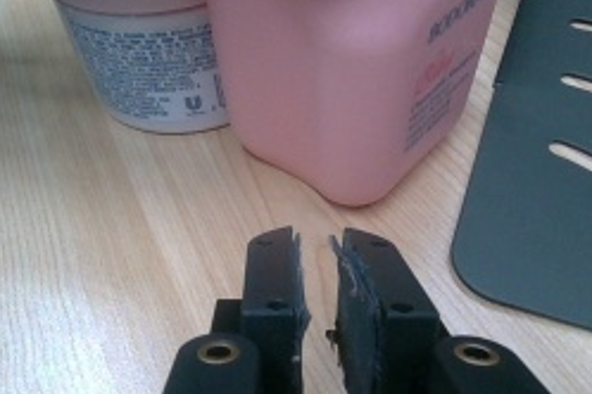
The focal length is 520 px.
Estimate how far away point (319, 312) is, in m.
0.147
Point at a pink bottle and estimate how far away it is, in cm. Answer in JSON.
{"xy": [348, 43], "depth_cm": 12.5}
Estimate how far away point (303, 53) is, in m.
0.136
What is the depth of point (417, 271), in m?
0.156
